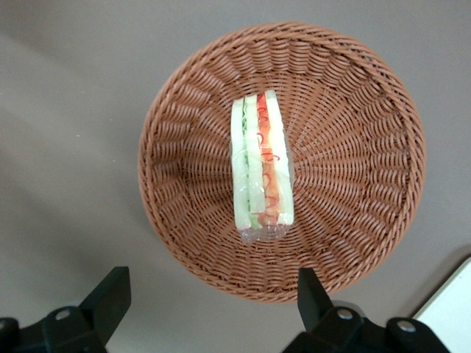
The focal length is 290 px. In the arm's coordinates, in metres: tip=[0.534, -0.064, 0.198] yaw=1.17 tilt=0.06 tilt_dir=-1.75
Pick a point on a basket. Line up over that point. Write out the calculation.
Basket: pixel (352, 120)
Going straight down, the gripper lands at: (236, 194)
Gap right in the image ~ 0.131 m
Gap up in the image ~ 0.088 m
Image right, in the arm's axes = (cos(yaw), sin(yaw)) = (cos(1.17), sin(1.17)) = (0.390, 0.921)
Image up, in the arm's axes = (-sin(yaw), cos(yaw)) = (-0.921, 0.390)
Move = gap right * image right + gap up * image up = 0.131 * (0.390, 0.921) + 0.088 * (-0.921, 0.390) = (-0.030, 0.155) m
New position = tip + move = (0.534, -0.064) + (-0.030, 0.155) = (0.504, 0.091) m
Distance to move = sqrt((-0.030)**2 + 0.155**2) = 0.158 m
Lined up already (within 0.02 m)? 0.158 >= 0.02, so no
